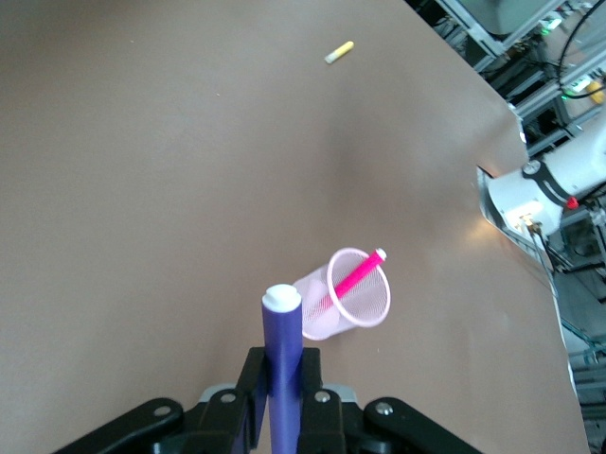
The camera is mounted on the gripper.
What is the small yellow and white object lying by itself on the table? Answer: It appears to be a small cap or stub.
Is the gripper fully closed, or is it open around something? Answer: The gripper is partly open, with its fingers closed around an object.
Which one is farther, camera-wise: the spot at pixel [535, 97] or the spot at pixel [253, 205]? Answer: The spot at pixel [535, 97]
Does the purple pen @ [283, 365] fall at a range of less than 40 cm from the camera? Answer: Yes
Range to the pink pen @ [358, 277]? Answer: Around 41.3 cm
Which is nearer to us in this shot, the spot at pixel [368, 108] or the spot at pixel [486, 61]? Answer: The spot at pixel [368, 108]
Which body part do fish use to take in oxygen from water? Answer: Fish use their gills to take in oxygen from water.
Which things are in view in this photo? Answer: The photo shows a black gripper, markers, a mesh cup, a small yellow and white object, a table and part of a white robot arm.
